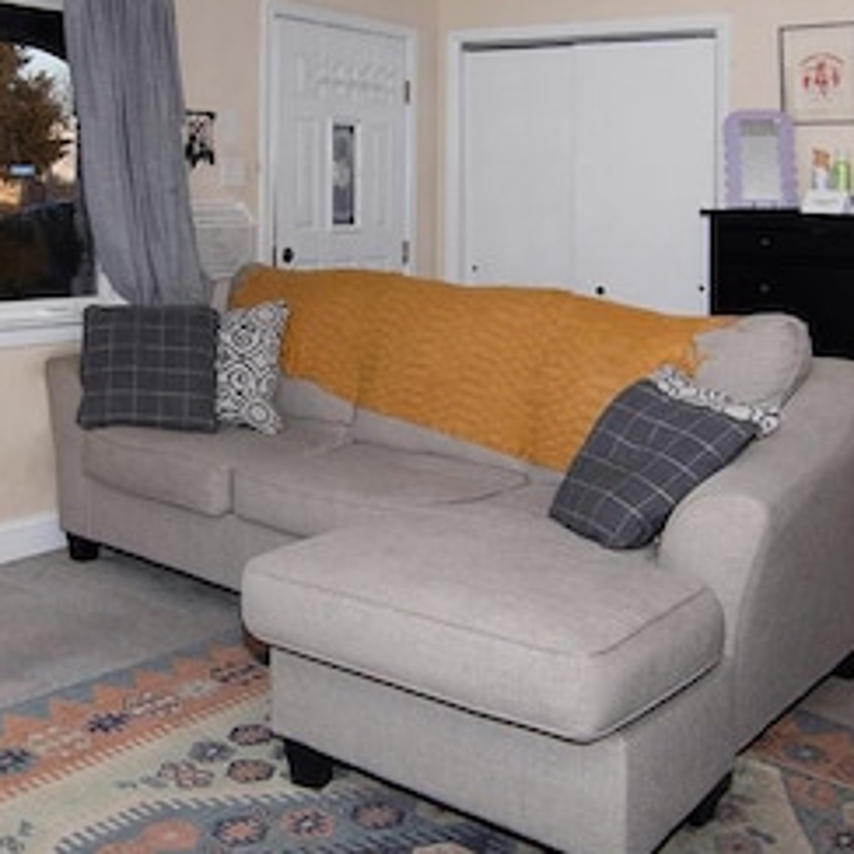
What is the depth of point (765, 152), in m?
5.141
